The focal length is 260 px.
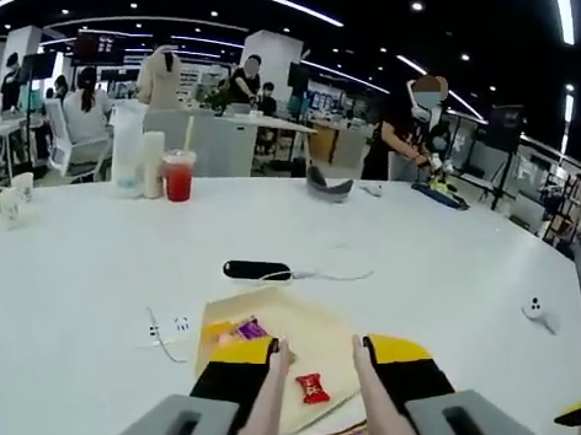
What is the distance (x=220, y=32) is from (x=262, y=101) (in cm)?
275.6

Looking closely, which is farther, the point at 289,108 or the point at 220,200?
the point at 289,108

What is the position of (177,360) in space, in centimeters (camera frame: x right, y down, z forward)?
(-14.4, 17.6, 26.5)

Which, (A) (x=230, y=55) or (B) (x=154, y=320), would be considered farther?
(A) (x=230, y=55)

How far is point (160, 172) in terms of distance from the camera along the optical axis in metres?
0.616

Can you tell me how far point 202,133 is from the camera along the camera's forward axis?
1.362 meters

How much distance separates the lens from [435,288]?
0.499 meters

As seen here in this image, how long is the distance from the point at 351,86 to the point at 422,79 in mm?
4586

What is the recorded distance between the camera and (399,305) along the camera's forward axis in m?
0.435

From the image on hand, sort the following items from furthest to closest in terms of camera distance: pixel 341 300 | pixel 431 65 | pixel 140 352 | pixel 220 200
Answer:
pixel 431 65 > pixel 220 200 > pixel 341 300 > pixel 140 352

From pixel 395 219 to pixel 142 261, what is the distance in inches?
29.79

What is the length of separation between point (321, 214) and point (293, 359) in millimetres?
503

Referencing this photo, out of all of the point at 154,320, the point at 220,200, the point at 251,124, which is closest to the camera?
the point at 154,320

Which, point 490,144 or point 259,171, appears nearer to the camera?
point 490,144

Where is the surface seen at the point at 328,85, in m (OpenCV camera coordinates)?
(0.803, -3.025, 5.344)

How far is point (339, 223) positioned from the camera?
0.721 metres

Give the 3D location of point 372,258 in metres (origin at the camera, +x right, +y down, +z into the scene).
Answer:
(0.188, 0.096, 0.575)

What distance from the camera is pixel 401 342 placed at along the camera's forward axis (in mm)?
87

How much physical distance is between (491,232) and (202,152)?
157.5 cm

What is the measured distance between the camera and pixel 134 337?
274mm

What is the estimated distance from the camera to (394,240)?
685 mm

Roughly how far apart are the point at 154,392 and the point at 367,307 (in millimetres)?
358

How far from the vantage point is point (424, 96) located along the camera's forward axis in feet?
4.226
